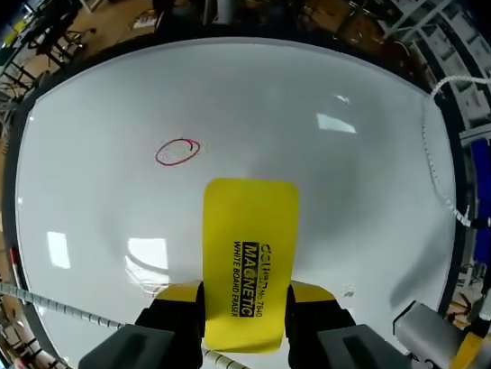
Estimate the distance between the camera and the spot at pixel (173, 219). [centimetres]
About 17.3 centimetres.
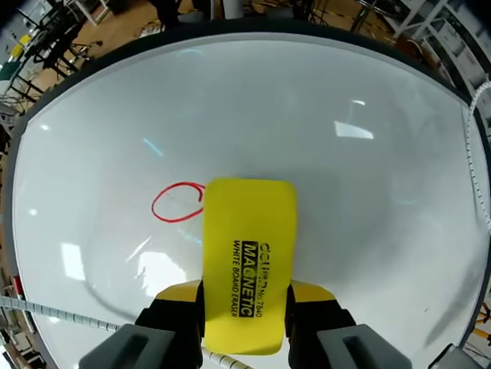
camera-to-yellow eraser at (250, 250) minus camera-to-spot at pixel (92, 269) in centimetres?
About -3.4 centimetres.
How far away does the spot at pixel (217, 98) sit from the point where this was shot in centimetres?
About 13.7 centimetres.
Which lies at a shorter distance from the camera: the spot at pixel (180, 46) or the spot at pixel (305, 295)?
The spot at pixel (305, 295).
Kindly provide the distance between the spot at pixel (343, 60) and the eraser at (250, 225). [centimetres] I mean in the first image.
About 27.9 centimetres.
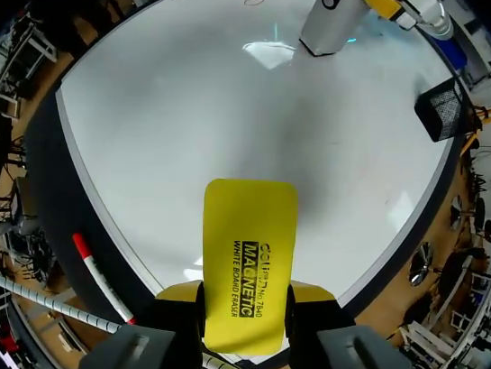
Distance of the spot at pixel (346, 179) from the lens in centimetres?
About 18.7 centimetres.
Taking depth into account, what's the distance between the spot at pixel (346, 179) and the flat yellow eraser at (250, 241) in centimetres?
About 14.9 centimetres.
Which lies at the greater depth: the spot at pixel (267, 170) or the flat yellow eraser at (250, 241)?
The spot at pixel (267, 170).
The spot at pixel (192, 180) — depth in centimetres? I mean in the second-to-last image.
About 12.8 centimetres.
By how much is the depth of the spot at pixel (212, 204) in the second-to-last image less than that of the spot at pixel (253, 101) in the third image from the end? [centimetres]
10.3 centimetres.
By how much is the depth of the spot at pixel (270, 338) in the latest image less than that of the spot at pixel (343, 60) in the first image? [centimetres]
12.9 centimetres.
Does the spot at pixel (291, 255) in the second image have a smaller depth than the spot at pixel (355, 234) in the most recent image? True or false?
True.
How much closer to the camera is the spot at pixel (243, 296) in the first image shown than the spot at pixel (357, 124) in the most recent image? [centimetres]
11.1 centimetres.
